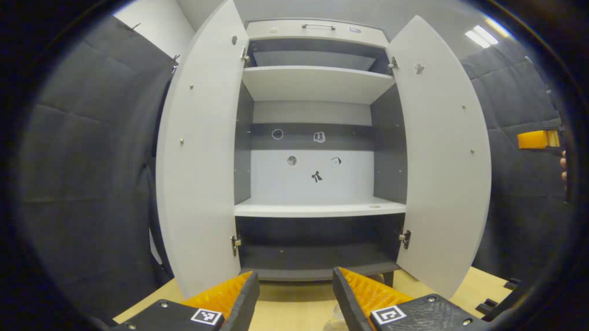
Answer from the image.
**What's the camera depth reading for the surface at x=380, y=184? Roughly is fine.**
0.68 meters from the camera.

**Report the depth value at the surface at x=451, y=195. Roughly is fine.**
0.28 meters from the camera.

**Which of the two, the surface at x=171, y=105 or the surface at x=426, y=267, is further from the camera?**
The surface at x=426, y=267 is further.

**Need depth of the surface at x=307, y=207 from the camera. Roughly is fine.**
Close to 0.52 meters.

